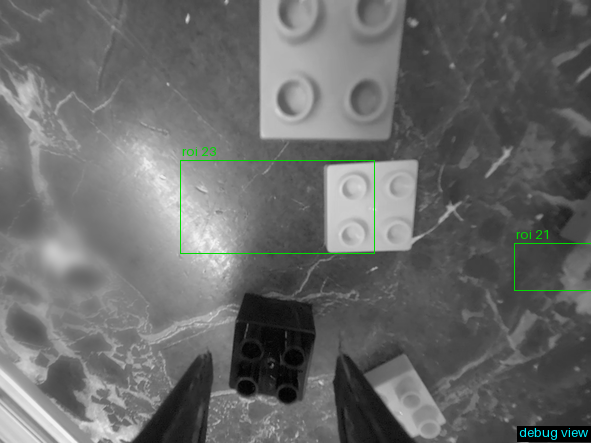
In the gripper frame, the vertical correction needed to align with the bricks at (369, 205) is five centimetres up.
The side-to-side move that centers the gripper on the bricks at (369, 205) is four centimetres right.
